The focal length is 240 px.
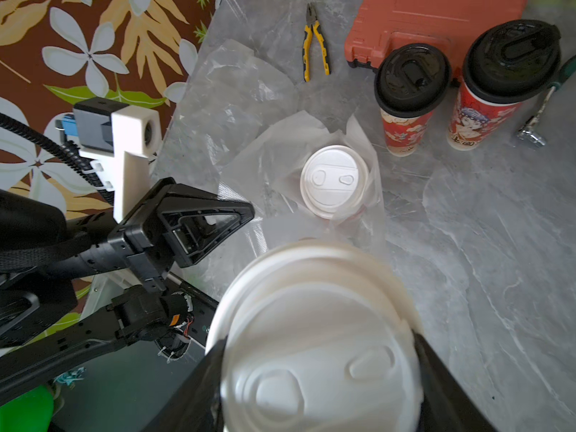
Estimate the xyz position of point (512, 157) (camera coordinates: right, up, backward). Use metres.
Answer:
(0.373, 0.090, -0.372)

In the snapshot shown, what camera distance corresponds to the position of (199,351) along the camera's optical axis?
1.754ft

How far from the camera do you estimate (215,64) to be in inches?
22.38

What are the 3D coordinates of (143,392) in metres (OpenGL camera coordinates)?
(-0.322, -0.370, -0.574)

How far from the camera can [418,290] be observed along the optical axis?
398 millimetres

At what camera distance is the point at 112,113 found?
185mm

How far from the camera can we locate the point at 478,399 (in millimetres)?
346

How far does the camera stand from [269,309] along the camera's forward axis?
0.277 ft

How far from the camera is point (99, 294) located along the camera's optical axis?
2.206 ft

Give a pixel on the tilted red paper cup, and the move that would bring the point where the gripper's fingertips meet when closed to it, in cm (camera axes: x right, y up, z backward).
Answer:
(319,337), offset (0.2, 1.3, 1.5)

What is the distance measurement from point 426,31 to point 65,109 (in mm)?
711

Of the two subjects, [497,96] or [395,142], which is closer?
[497,96]

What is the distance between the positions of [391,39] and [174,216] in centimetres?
46.1

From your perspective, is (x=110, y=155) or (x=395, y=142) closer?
(x=110, y=155)

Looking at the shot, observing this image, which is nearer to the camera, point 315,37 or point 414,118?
point 414,118

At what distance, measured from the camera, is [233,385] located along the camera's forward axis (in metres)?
0.082

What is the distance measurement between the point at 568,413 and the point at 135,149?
604 millimetres

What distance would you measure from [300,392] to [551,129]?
0.538m
